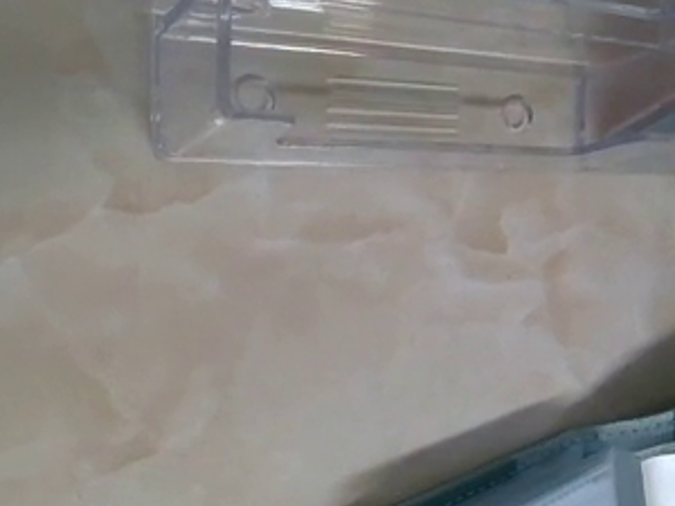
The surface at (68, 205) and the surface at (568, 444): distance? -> Around 122 mm
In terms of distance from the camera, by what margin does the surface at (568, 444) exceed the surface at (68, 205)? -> Around 51 mm
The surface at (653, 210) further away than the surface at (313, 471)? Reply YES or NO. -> YES
